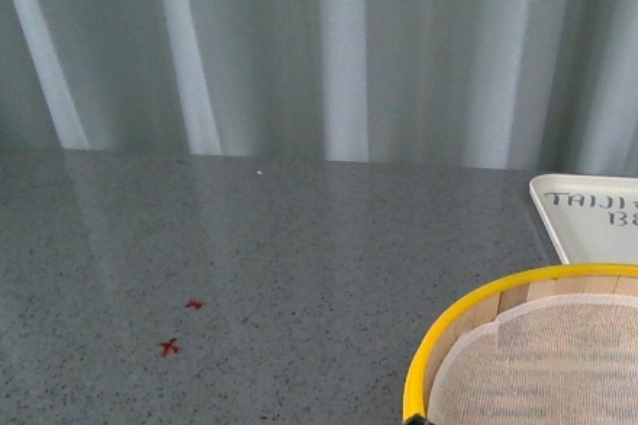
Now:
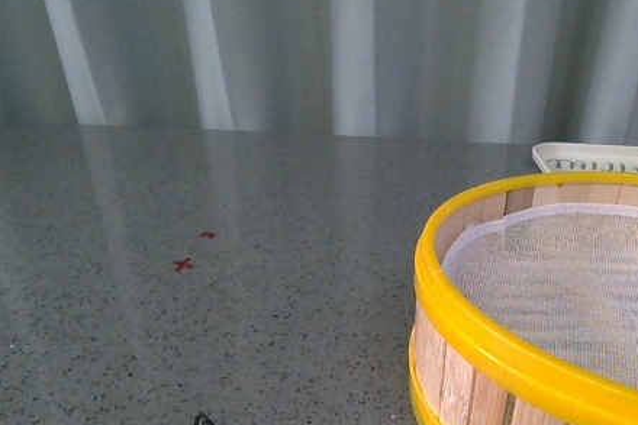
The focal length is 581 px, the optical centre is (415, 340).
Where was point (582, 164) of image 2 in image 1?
[580, 199]
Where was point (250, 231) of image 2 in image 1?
[238, 298]
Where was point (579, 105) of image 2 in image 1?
[578, 129]
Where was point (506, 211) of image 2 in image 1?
[500, 310]
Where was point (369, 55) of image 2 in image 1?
[361, 82]
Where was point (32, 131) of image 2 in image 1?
[15, 158]
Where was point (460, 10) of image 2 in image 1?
[456, 35]
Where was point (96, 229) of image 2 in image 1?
[80, 298]
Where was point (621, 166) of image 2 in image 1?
[620, 200]
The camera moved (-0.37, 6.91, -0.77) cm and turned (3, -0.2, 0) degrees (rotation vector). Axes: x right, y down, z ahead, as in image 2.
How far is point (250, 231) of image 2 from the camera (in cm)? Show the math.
Same point in image 1: (238, 298)
Lens distortion: small
With the camera's turn undone = (238, 298) rotated by (-3, 0.2, 0) degrees = (241, 329)
Parallax in y = 329 - 231 = 98 px
Pixels from centre = 329 - 340 = -11 px
Depth = (focal length * move down - pixels from centre * move ahead) / parallax = (581 * 6.91 - (-11) * (-0.77)) / 98 = (4014.71 - 8.47) / 98 = 4006.24 / 98 = 40.9 cm
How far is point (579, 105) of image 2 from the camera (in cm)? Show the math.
Same point in image 1: (578, 129)
Lens distortion: small
With the camera's turn undone = (578, 129) rotated by (-3, 0.2, 0) degrees = (577, 163)
Parallax in y = 163 - 105 = 58 px
Pixels from centre = 163 - 340 = -177 px
Depth = (focal length * move down - pixels from centre * move ahead) / parallax = (581 * 6.91 - (-177) * (-0.77)) / 58 = (4014.71 - 136.29) / 58 = 3878.42 / 58 = 66.9 cm
